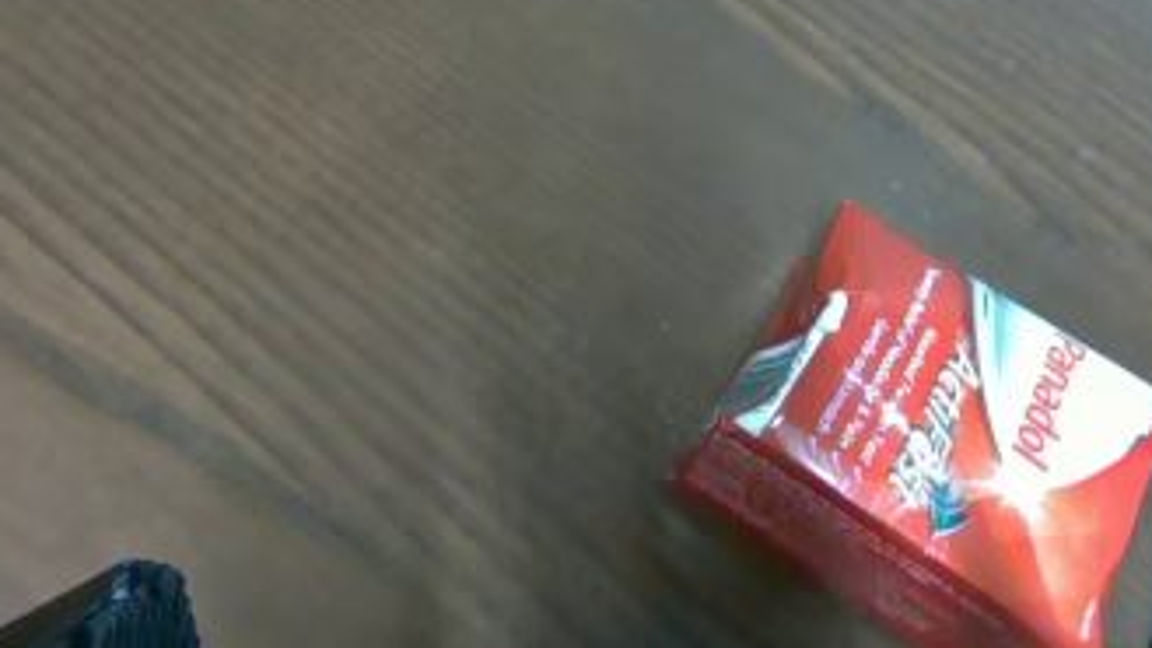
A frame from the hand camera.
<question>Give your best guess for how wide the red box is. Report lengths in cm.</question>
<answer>8.0</answer>
